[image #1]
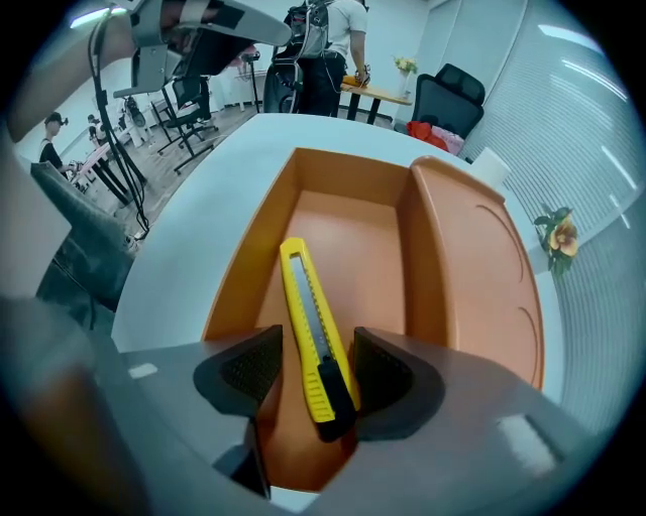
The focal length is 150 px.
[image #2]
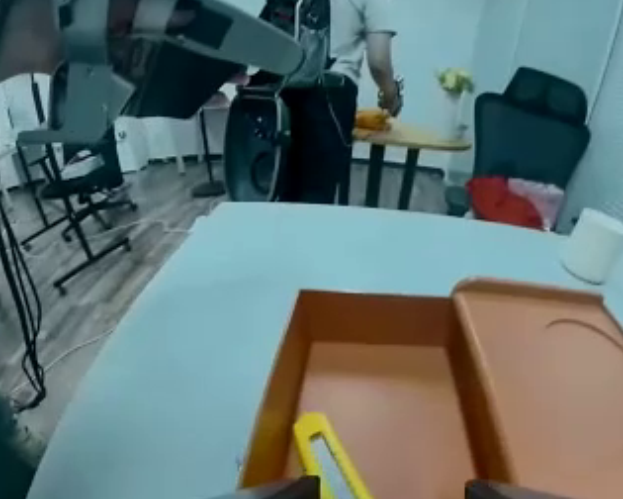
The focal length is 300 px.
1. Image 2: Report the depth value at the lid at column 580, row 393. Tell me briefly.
Its depth is about 0.108 m.
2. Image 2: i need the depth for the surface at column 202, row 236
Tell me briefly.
Somewhere near 0.433 m.
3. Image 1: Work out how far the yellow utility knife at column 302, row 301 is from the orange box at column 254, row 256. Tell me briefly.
Roughly 0.046 m.
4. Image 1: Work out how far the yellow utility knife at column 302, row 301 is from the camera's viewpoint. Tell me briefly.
Depth: 0.107 m.
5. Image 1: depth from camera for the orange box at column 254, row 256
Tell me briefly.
About 0.100 m.
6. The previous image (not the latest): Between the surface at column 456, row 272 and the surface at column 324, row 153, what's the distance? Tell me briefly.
Estimated: 0.147 m.
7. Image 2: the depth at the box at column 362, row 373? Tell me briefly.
It's 0.210 m away.
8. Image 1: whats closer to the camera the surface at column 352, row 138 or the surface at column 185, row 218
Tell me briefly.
The surface at column 185, row 218.
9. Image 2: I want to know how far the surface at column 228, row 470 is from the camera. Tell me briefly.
About 0.156 m.
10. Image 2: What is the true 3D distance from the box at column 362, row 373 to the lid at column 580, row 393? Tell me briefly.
Best guess: 0.152 m.
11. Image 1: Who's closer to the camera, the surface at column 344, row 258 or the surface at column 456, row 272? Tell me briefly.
It's the surface at column 456, row 272.
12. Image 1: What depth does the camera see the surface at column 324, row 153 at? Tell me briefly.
About 0.133 m.
